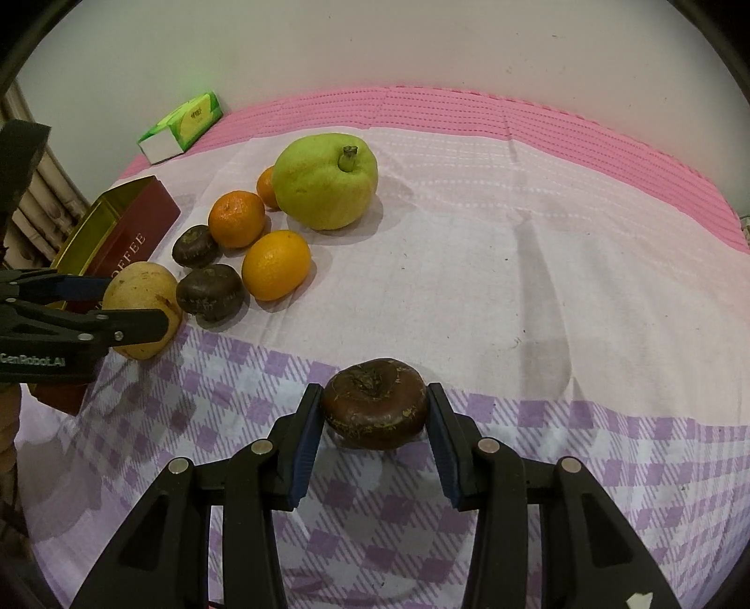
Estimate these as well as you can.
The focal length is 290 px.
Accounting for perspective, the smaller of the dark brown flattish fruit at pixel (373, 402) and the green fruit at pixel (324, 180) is the dark brown flattish fruit.
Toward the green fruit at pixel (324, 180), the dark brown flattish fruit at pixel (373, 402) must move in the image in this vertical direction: up.
